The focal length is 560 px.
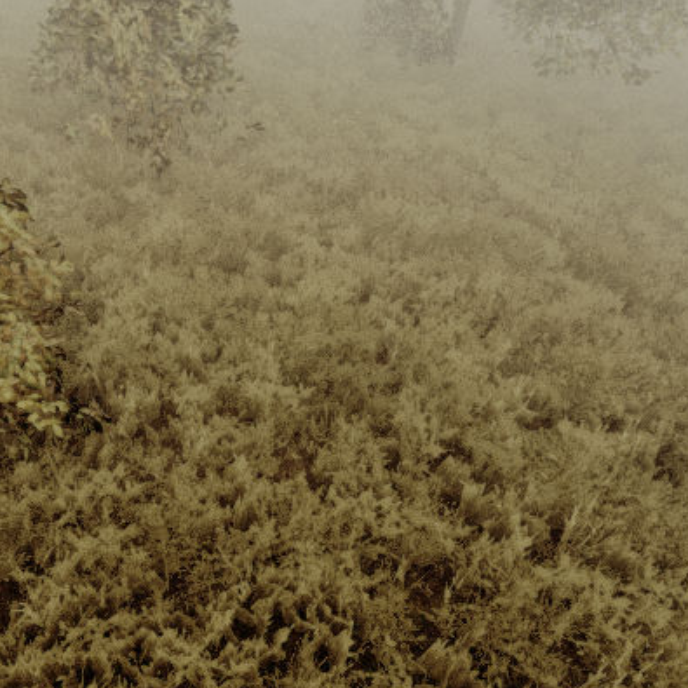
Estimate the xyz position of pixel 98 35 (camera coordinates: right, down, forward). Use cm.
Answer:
(-306, -382, 654)

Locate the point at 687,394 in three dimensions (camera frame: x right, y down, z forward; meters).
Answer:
(3.47, 0.50, 6.09)

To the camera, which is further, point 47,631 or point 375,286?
point 375,286

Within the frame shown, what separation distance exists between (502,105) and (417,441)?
32.5 ft

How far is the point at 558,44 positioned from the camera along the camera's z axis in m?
12.1

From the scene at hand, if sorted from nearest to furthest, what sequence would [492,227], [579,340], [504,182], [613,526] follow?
1. [613,526]
2. [579,340]
3. [492,227]
4. [504,182]

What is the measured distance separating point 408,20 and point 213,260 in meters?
11.1

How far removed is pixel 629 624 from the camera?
3931 mm

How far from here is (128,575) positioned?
339cm

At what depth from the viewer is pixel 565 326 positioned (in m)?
6.44

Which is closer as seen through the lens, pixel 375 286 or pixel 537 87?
pixel 375 286

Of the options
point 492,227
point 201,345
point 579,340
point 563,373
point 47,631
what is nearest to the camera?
point 47,631

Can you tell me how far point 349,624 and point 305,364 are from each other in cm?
239

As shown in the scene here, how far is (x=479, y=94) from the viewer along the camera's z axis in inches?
511

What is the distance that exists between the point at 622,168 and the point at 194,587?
35.6 ft

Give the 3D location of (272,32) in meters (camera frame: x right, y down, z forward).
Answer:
(-1.91, -8.15, 14.22)

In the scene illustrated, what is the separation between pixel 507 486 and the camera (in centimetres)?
479

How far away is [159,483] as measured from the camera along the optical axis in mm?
4213

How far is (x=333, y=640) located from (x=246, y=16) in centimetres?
1524

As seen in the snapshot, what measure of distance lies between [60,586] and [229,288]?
3230mm

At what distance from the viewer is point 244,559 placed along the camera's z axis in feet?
12.3

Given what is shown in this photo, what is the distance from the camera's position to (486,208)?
28.9 feet
